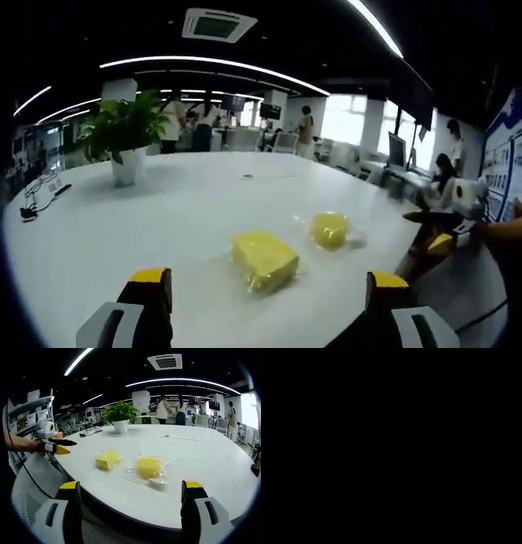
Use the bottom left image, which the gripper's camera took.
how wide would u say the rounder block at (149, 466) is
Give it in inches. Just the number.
2.9

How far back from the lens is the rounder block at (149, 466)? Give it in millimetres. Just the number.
248

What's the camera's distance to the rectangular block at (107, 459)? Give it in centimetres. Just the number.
31.2

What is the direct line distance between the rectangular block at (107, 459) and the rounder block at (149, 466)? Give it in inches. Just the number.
6.3

